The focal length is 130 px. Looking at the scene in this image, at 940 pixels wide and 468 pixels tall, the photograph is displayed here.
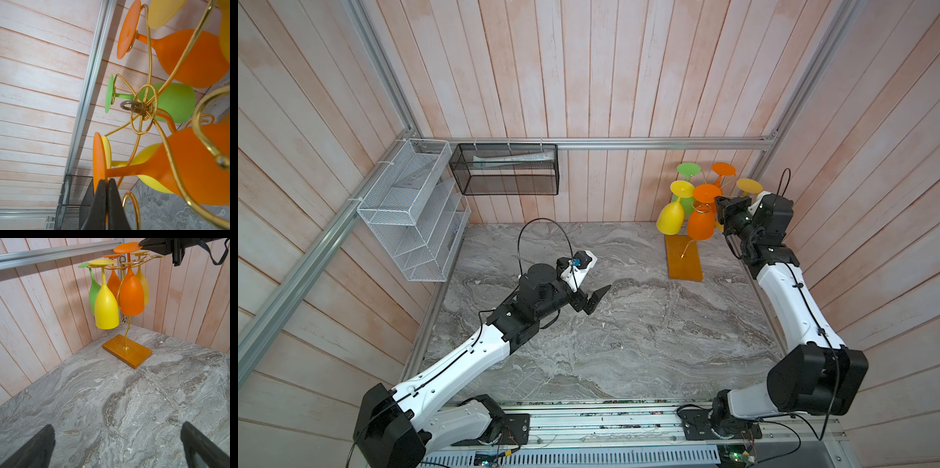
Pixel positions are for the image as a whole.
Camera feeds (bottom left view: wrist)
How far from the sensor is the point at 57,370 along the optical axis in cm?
56.5

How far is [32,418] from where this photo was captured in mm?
413

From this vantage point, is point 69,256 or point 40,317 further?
point 40,317

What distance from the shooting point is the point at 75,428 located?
0.377 metres

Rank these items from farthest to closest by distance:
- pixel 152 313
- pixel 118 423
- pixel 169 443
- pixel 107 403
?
pixel 152 313
pixel 107 403
pixel 118 423
pixel 169 443

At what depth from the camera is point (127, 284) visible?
1.259ft

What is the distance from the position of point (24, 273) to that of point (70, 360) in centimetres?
33.9

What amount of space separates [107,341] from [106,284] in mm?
344

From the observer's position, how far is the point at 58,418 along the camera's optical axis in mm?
406

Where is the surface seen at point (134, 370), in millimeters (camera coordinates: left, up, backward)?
(-78, -67, -522)

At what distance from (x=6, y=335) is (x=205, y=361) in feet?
2.448

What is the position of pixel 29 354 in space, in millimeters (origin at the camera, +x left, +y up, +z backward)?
(337, -4, -513)

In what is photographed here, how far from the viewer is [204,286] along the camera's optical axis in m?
0.542

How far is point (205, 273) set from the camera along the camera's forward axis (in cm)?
52.1

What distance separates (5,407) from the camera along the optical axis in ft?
1.498

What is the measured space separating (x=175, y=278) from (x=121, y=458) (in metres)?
0.685

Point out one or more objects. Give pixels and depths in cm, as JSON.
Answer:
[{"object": "rack", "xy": [127, 353], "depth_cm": 57.1}]
